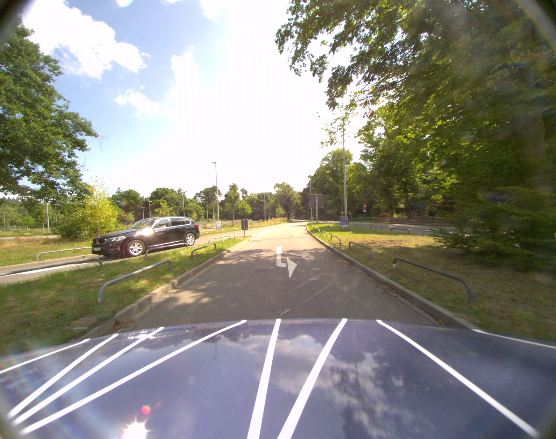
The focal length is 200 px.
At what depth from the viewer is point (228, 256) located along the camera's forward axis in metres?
8.29

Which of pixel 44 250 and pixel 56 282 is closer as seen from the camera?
pixel 56 282

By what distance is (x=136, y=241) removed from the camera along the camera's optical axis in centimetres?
831

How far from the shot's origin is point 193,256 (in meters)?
7.32

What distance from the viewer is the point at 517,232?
3990 millimetres

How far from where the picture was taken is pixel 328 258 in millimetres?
7213

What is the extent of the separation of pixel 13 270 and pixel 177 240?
17.9 ft

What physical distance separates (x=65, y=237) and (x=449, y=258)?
24.2 metres

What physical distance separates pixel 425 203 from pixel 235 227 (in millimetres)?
26604

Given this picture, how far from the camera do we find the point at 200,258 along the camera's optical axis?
6790 mm

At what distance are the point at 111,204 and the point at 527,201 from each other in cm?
2088

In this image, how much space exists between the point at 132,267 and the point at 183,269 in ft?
5.89

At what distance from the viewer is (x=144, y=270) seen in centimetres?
550

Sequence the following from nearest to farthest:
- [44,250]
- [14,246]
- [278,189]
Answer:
[44,250] → [14,246] → [278,189]

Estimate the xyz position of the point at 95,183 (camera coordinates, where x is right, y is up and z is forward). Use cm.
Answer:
(-1391, 290, 1483)

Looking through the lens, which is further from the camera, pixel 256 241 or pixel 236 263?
pixel 256 241

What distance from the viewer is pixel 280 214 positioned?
55409 millimetres

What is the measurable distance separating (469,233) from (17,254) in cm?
1913

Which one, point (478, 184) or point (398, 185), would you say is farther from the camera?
point (398, 185)

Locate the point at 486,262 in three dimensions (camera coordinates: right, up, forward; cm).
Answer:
(492, -96, 463)

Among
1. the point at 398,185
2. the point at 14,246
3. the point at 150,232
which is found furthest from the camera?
the point at 398,185

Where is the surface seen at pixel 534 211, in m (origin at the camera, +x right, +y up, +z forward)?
(4.88, 0.20, 3.73)

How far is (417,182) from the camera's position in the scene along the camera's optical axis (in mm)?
27093
